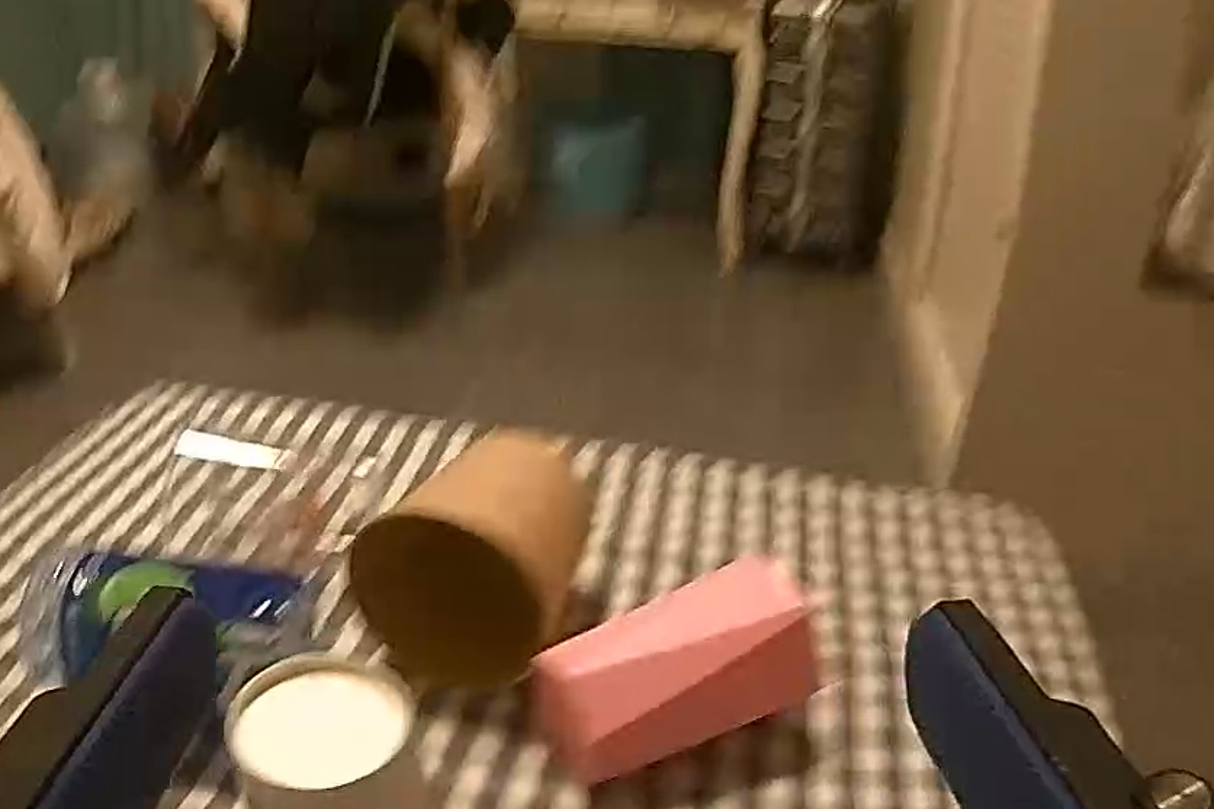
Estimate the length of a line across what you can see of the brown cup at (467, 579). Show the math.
Actual size ≈ 11.0 cm
Edges: (378, 641), (593, 492)
Apparent size = sqrt((593 - 378)^2 + (641 - 492)^2) = 262 px
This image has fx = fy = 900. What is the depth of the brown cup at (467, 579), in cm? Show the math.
Distance = focal length * actual size / apparent size = 900 * 11.0 / 262 = 37.8 cm
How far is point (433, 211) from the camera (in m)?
2.481
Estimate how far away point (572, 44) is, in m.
2.547
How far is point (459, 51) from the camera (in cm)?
181.0
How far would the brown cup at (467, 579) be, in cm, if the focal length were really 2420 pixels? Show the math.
Distance = focal length * actual size / apparent size = 2420 * 11.0 / 262 = 101.6 cm
